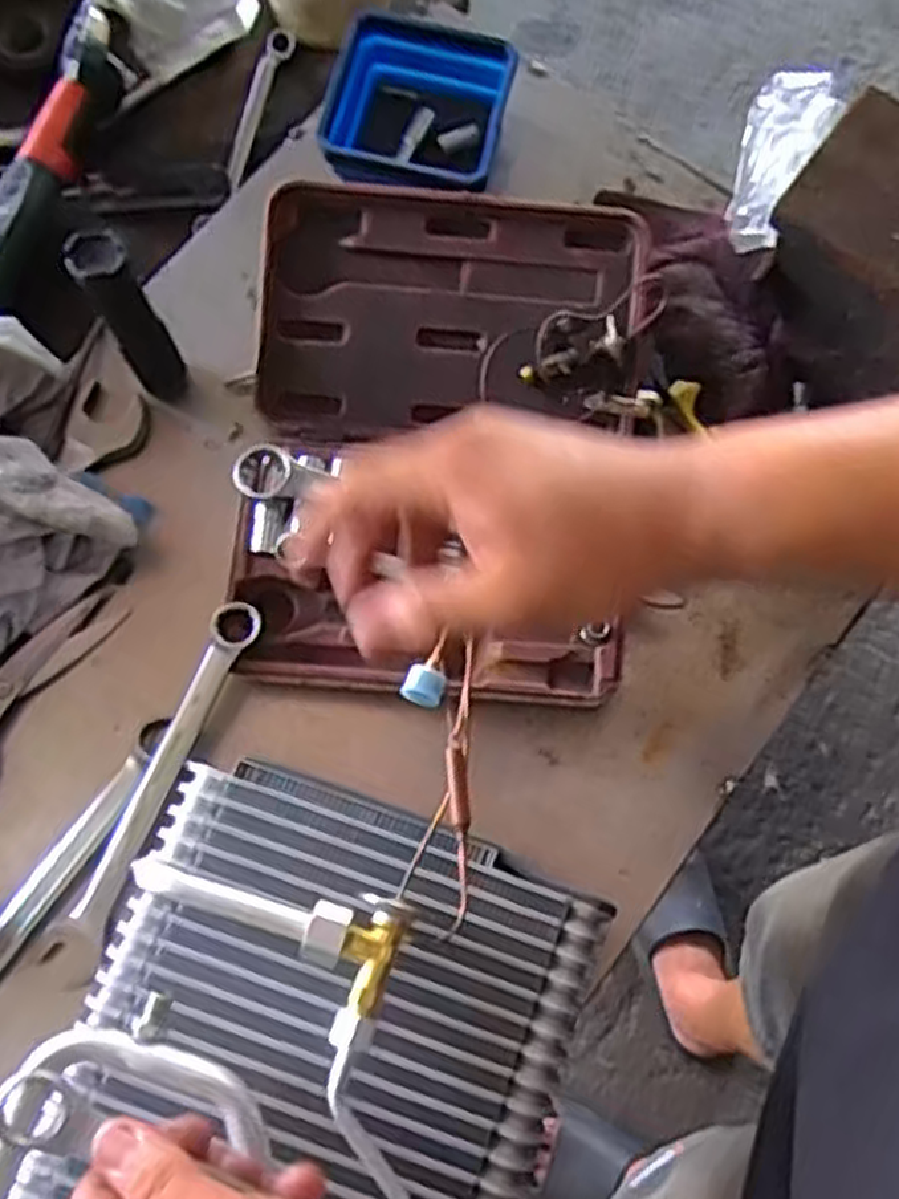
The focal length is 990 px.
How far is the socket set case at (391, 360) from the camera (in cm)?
59.6
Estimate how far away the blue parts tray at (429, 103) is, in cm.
66.7
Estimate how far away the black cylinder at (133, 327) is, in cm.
57.6
